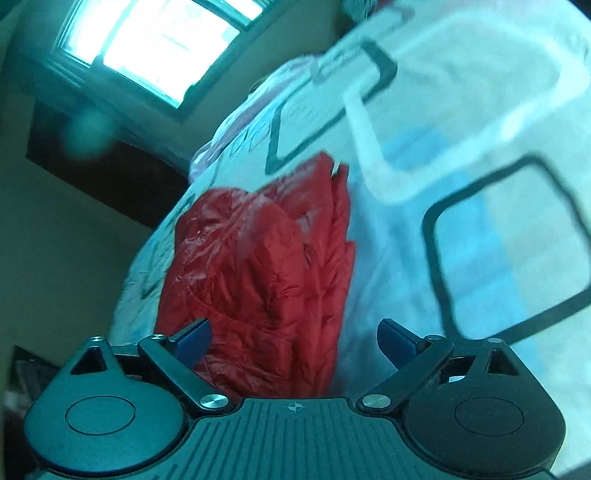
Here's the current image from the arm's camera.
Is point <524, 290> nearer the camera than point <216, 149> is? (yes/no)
Yes

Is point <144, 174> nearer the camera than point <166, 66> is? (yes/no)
No

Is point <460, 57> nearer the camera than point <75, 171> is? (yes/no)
Yes

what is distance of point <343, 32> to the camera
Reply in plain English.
The camera is separated from point <343, 32> by 1.26 meters.

